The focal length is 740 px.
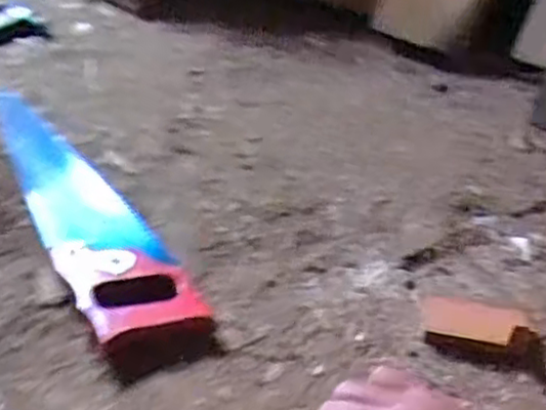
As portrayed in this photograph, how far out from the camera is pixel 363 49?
1009mm

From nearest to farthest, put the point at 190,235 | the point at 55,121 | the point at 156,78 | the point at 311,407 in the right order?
the point at 311,407
the point at 190,235
the point at 55,121
the point at 156,78

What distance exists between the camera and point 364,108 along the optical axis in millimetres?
894

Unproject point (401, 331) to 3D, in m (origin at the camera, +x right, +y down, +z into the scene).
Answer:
(0.105, 0.104, 0.606)

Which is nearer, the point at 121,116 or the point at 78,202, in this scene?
the point at 78,202

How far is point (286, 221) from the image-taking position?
710 mm

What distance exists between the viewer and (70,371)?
550 millimetres

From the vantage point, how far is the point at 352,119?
0.86 metres

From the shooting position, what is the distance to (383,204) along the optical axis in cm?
73.7

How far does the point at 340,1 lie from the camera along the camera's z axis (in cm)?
124.6

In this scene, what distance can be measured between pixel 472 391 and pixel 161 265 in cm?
26.6

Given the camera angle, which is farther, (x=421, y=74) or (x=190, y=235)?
(x=421, y=74)

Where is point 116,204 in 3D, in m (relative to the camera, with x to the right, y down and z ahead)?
(-0.150, 0.000, 0.703)

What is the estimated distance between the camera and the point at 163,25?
1.03 metres

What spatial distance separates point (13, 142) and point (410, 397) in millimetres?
496

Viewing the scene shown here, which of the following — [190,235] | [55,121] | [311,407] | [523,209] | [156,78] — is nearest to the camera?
[311,407]

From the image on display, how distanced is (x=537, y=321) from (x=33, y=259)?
0.43 metres

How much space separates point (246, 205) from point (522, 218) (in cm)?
27.1

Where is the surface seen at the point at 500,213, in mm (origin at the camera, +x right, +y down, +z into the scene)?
(223, 9, 729)

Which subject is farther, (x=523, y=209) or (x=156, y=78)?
(x=156, y=78)

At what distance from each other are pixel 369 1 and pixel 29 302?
32.73 inches

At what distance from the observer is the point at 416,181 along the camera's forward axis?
76.5 cm

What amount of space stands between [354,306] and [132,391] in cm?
20.3
